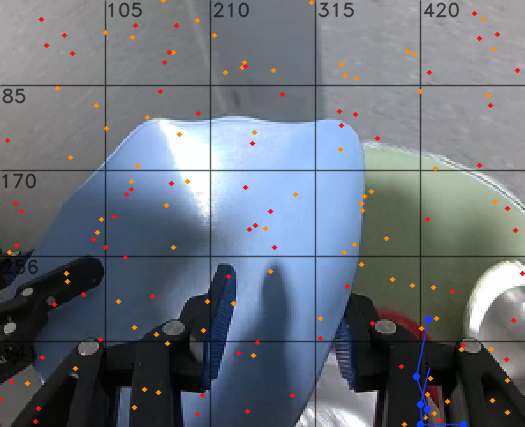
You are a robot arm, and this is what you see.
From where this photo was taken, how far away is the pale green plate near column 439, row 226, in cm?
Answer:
28.7
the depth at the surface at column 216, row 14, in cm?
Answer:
124.4
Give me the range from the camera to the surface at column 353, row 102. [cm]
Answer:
96.0
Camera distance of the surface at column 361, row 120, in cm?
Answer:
99.3
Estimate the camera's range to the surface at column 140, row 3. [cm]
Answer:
114.8
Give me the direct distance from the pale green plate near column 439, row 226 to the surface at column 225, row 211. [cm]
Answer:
24.8
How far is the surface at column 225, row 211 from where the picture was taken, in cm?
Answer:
17.6
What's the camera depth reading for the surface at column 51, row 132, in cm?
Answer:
123.8
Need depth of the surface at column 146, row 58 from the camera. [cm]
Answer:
136.6
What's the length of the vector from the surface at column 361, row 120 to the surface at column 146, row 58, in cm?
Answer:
120.0
